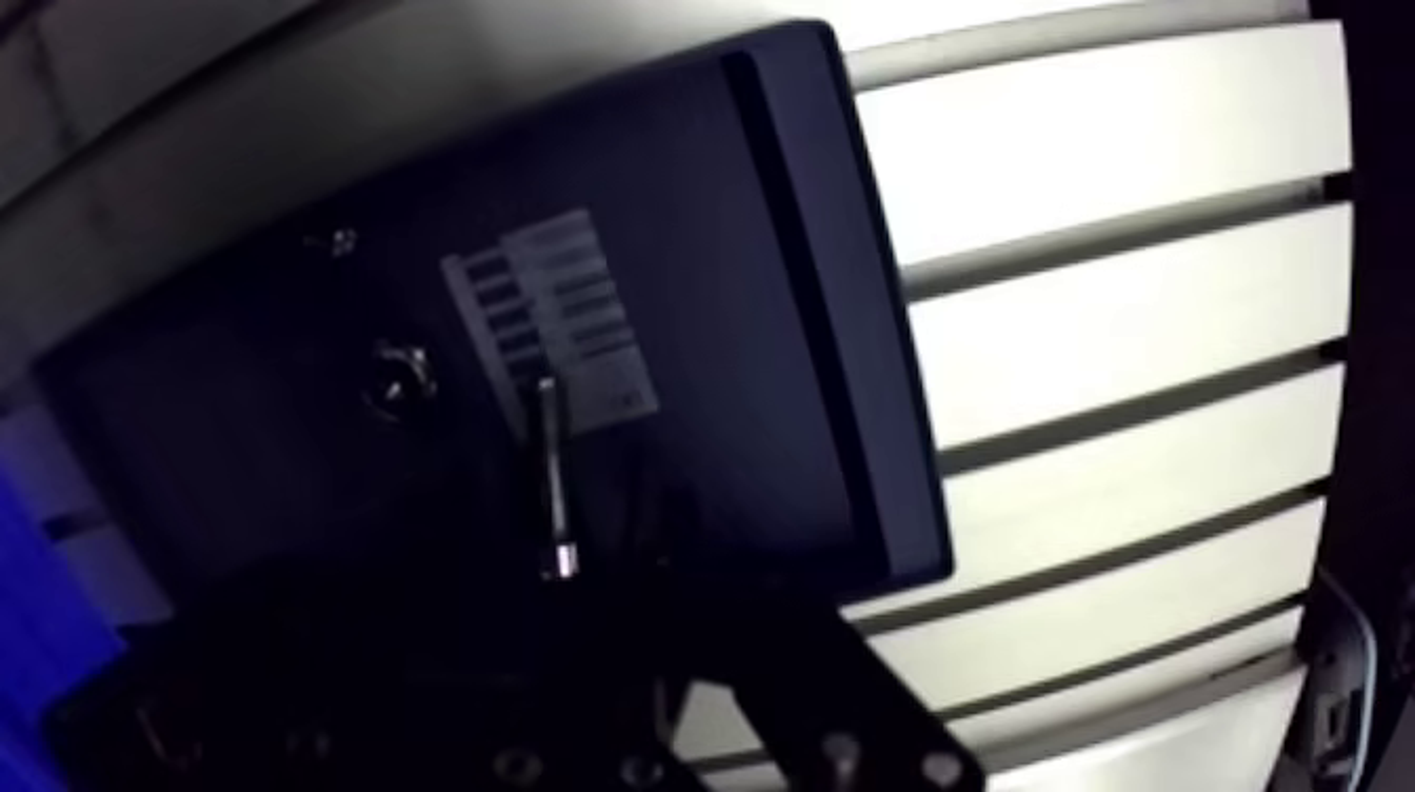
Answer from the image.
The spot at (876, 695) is ten centimetres above the table.
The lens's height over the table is seventeen centimetres.
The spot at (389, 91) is zero centimetres above the table.
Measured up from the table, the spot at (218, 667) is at ten centimetres.
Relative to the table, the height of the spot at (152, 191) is zero centimetres.
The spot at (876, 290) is three centimetres above the table.
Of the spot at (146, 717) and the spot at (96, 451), the spot at (96, 451) is lower.
